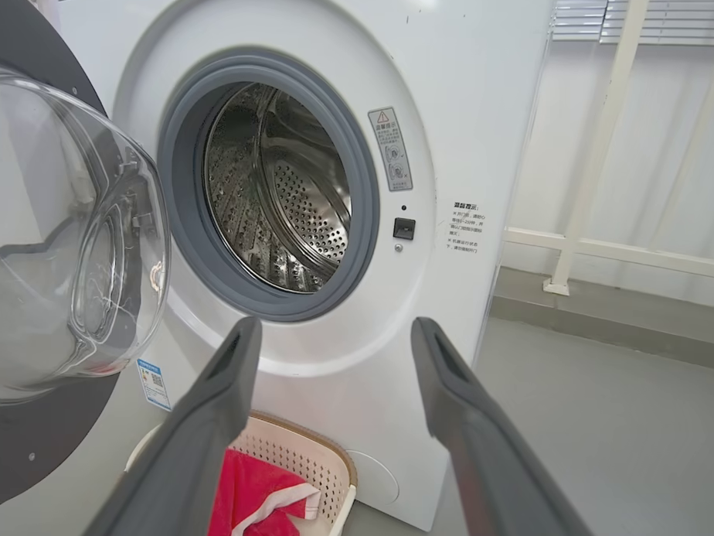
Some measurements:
Depth of the low kerb near x=640, y=320 from the viewer? No need to be exact. 1120 mm
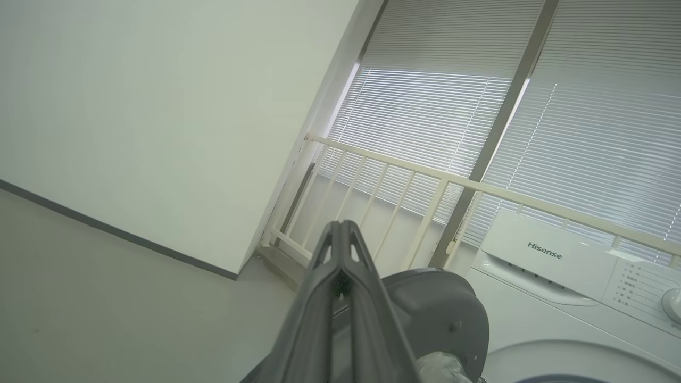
Depth of the spot at pixel x=554, y=257 from the viewer? No need to be exact. 431 mm
